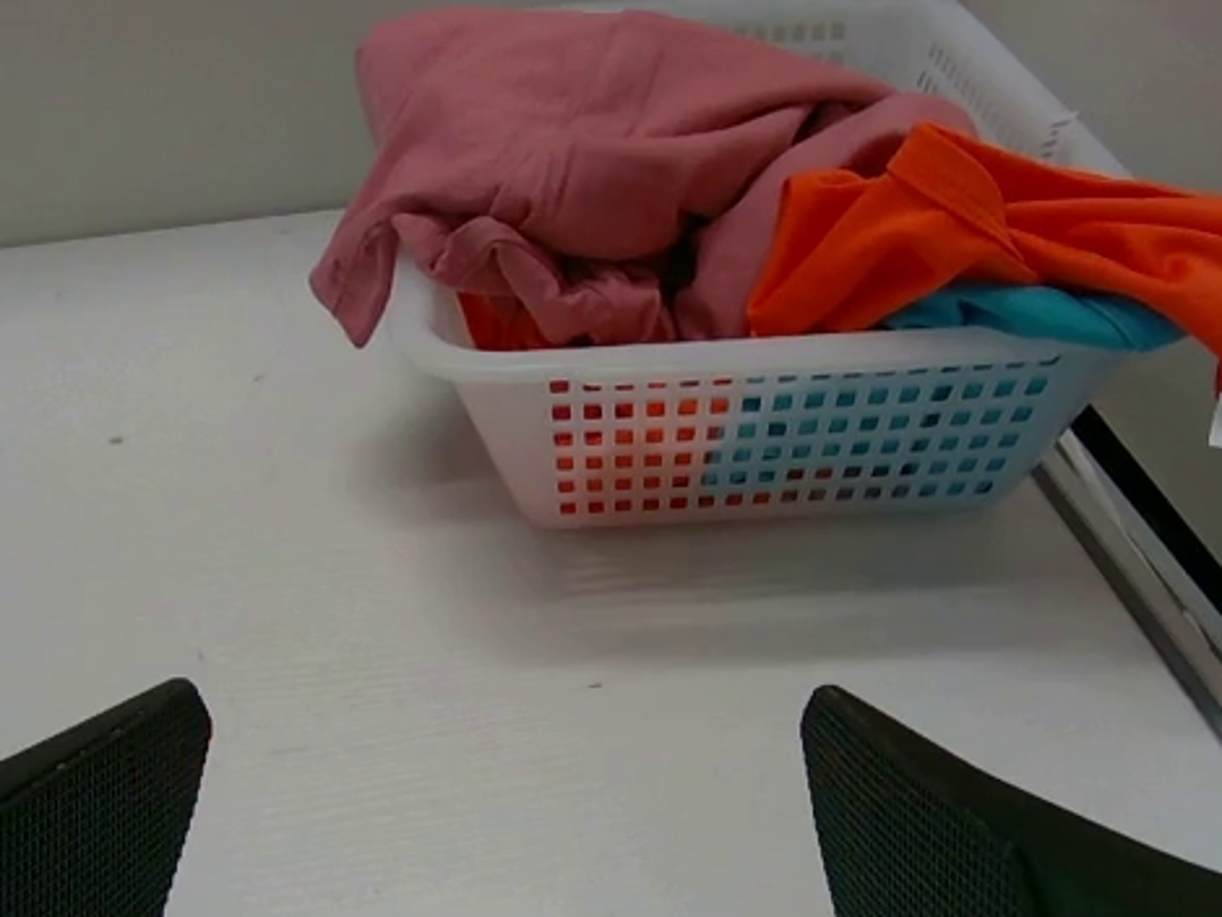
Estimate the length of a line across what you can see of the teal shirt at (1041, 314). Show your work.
Actual span ~ 7.3 cm
Endpoints: (917, 303), (1174, 327)
Apparent span = sqrt((1174 - 917)**2 + (327 - 303)**2) = 258 px
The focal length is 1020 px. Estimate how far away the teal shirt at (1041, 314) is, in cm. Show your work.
Depth = focal length * actual span / apparent span = 1020 * 7.3 / 258 = 28.9 cm
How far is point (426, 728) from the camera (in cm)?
33.9
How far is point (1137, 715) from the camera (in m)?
0.326
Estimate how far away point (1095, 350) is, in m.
0.309
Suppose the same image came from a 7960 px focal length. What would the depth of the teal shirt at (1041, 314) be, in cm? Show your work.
Depth = focal length * actual span / apparent span = 7960 * 7.3 / 258 = 225.2 cm
